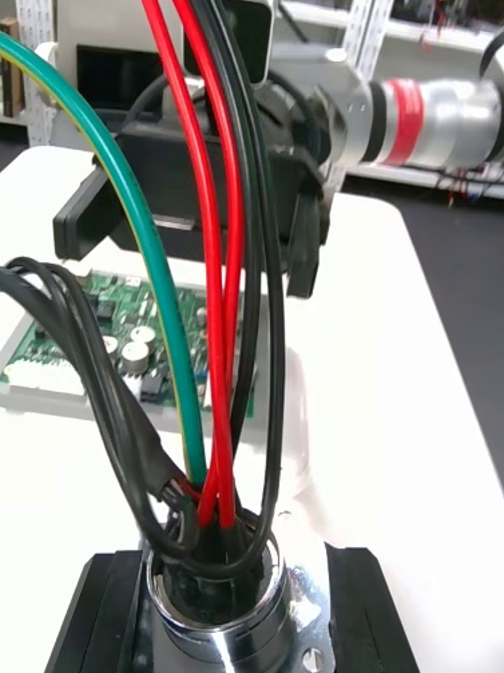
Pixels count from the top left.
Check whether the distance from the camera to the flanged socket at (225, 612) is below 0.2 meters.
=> yep
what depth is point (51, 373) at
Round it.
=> 0.36 meters
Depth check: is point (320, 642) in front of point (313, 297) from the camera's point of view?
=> yep
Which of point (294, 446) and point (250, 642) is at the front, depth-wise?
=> point (250, 642)
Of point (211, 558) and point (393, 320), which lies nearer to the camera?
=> point (211, 558)
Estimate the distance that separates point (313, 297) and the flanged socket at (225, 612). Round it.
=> 0.68 meters
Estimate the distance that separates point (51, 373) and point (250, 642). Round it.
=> 0.31 meters
